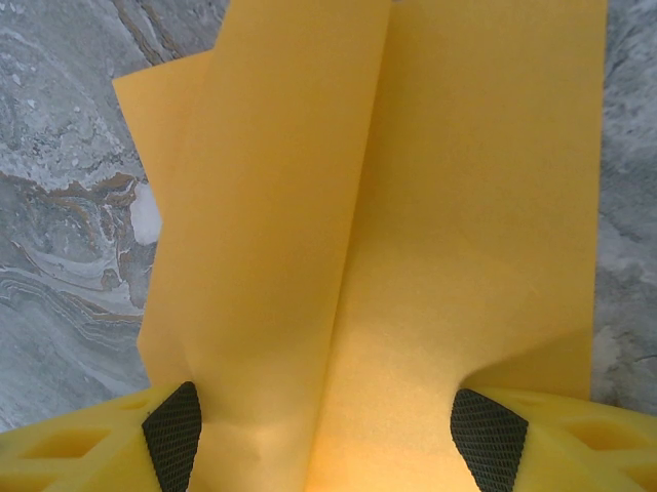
From the camera, how far is the point at (x=611, y=347)? Reply in plain English.
Relative to the camera, the point at (x=611, y=347) sits at a depth of 7.3 cm.
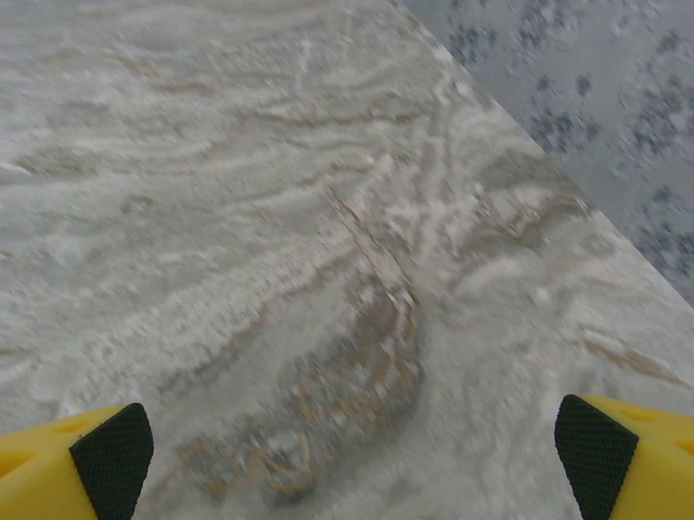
From the camera, how far is the point at (x=468, y=96)? Reply in plain English.
Relative to the camera, the point at (x=468, y=96) sits at a depth of 28.4 cm.
